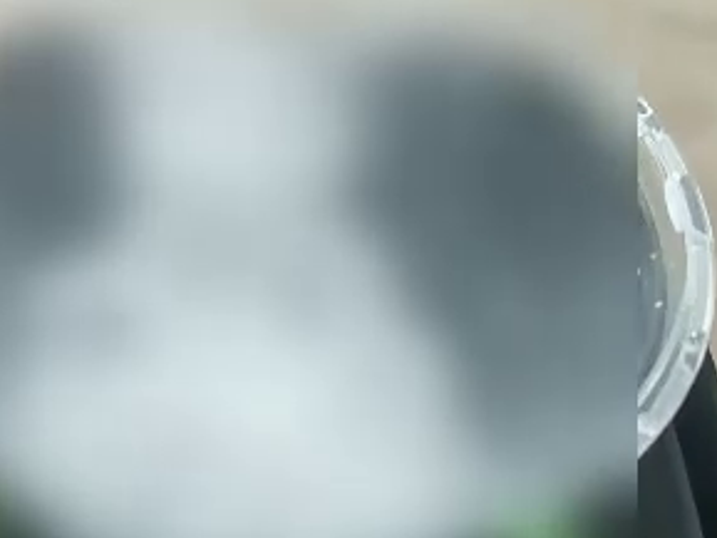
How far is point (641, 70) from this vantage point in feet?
1.309

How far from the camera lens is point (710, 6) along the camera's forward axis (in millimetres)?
461

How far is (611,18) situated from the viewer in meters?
0.430

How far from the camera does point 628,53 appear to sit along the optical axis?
0.409m

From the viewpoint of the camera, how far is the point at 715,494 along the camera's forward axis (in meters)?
0.234

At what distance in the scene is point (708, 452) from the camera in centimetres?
24.3
